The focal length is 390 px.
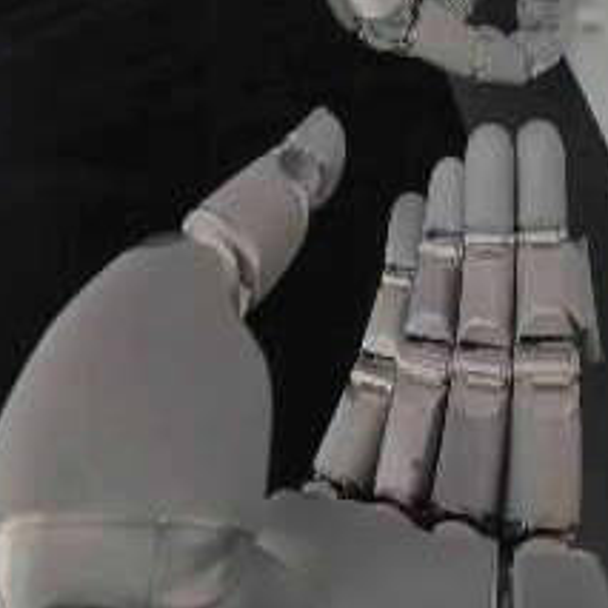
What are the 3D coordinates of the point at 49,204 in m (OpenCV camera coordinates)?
(-0.648, -0.198, 0.861)

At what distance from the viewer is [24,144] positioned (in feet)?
3.057

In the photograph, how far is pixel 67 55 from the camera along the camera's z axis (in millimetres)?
1010

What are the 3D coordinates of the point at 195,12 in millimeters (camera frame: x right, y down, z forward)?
(-309, -668, 977)

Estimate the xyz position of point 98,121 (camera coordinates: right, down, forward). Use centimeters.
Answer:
(-54.7, -38.6, 91.1)

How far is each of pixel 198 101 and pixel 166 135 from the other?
0.339ft

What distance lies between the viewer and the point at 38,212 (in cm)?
85.8

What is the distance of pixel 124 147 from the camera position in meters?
0.875

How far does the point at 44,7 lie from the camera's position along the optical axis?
3.665 feet

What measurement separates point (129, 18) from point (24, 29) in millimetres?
531

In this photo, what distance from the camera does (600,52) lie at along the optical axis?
156 millimetres

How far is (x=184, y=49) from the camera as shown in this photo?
940 mm

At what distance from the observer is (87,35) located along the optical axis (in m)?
1.020

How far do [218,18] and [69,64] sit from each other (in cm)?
49.5

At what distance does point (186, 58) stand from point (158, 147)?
0.770 feet

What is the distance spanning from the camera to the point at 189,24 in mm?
966
